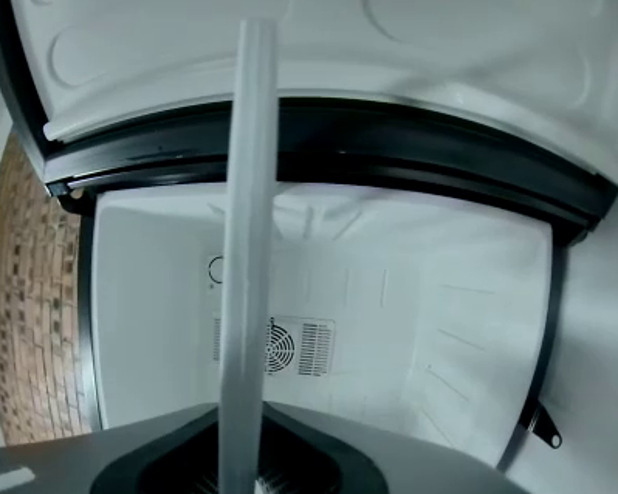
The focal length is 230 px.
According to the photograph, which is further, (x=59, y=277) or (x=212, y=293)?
(x=59, y=277)

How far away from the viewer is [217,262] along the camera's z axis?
359mm

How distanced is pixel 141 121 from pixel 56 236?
812 mm

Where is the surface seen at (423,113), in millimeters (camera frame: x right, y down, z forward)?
(60, -68, 114)

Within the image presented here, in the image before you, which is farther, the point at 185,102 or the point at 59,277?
the point at 59,277

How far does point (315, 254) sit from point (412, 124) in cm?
27.0

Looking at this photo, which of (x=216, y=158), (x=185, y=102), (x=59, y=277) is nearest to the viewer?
(x=185, y=102)

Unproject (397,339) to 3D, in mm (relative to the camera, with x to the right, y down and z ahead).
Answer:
(151, 146, 370)

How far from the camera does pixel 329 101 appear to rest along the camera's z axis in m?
0.111

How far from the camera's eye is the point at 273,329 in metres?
0.353

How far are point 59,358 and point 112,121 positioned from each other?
34.10 inches

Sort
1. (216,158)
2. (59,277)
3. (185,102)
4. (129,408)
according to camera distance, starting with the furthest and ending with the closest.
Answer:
(59,277)
(129,408)
(216,158)
(185,102)

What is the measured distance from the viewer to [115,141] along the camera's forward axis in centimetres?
10.4

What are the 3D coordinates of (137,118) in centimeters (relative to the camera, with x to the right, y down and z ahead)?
(-8.8, -7.6, 10.0)

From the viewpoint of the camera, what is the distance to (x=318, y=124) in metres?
0.114

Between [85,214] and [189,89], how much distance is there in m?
0.162

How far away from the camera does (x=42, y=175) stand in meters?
0.102

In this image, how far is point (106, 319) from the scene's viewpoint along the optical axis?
154mm

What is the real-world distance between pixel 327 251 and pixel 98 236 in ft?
1.007

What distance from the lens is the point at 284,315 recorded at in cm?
35.8

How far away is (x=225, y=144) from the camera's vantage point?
0.375ft

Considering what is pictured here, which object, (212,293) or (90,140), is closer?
(90,140)

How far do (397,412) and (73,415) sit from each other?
38.23 inches
